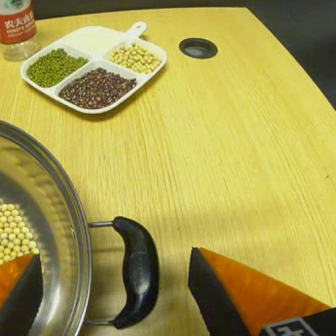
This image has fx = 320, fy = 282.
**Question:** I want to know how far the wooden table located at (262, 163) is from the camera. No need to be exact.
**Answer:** 30 cm

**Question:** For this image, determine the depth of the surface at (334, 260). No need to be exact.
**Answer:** 24 cm

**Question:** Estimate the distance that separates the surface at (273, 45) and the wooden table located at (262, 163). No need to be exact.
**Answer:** 26 cm

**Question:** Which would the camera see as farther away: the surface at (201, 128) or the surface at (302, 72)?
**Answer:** the surface at (302, 72)

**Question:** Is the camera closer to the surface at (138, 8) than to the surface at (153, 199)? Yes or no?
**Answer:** no

